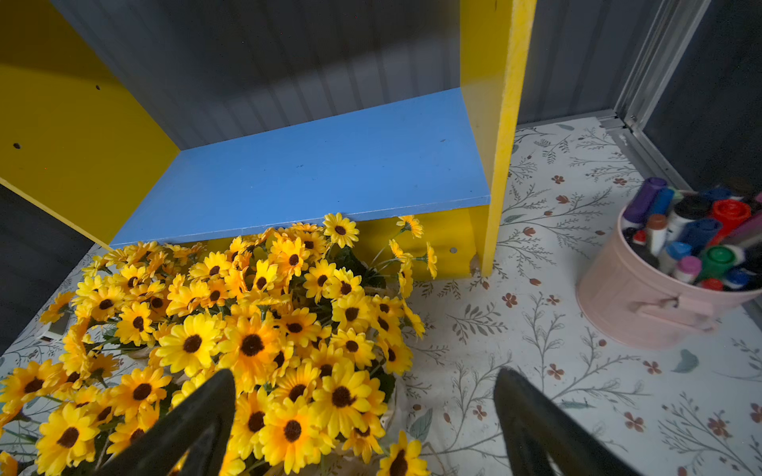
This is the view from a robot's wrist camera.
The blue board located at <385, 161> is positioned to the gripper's right.
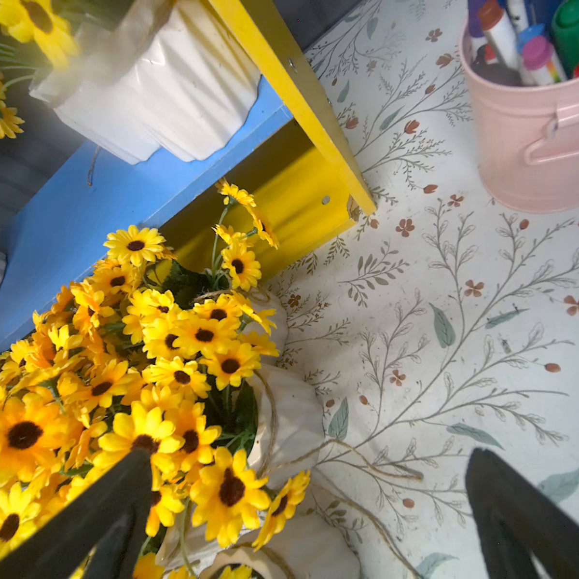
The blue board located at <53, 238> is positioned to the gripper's left.
